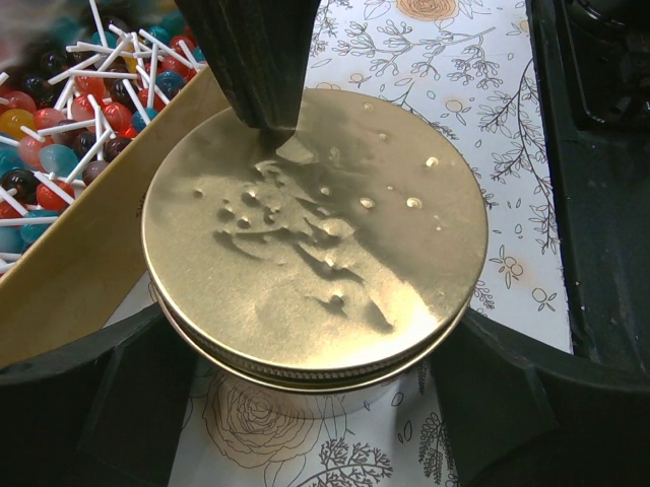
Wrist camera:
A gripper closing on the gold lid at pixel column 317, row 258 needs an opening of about three inches.
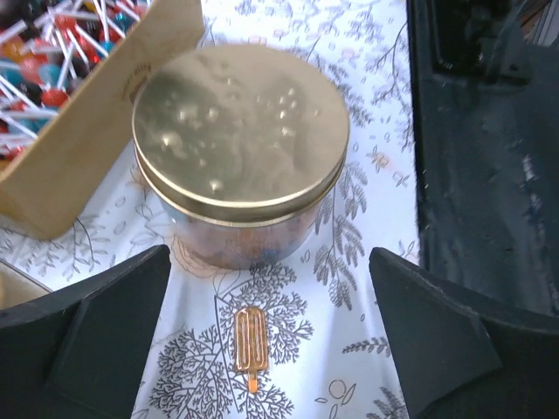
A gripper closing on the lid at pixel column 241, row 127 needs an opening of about three inches.
